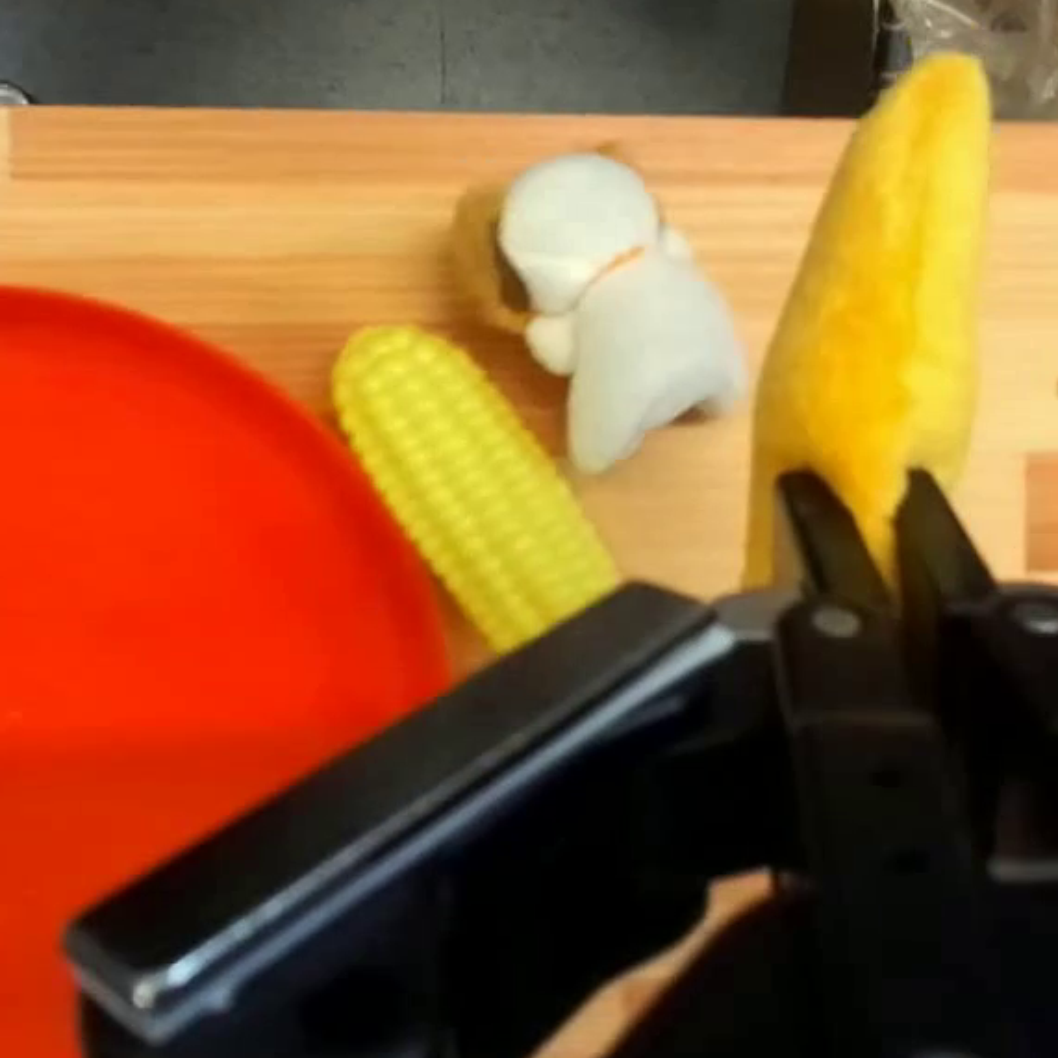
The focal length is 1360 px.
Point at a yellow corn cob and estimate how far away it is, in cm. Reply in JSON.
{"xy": [467, 482], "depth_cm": 26.9}
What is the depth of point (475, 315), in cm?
29.8
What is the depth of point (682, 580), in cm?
30.4
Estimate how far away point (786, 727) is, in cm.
11.4
